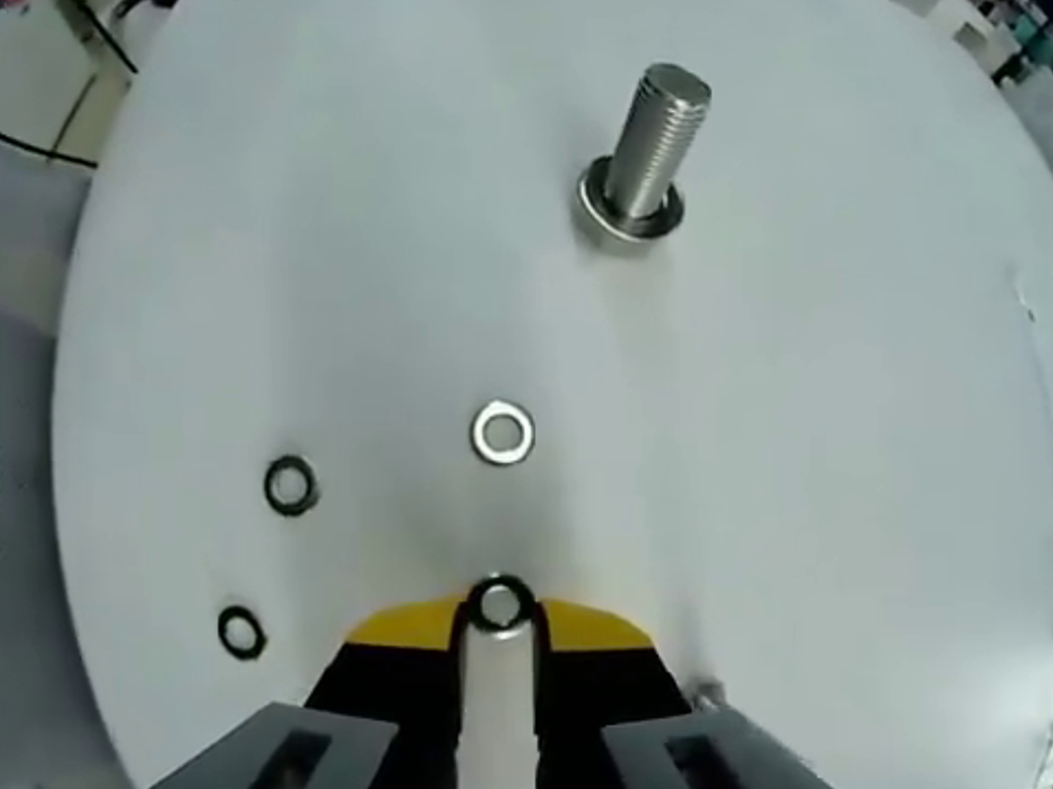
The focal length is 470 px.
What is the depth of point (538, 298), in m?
0.144
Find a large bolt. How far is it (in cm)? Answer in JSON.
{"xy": [628, 192], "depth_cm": 12.3}
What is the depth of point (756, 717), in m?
0.110
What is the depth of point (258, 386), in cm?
13.9
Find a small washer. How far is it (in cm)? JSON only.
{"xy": [501, 411], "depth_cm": 13.6}
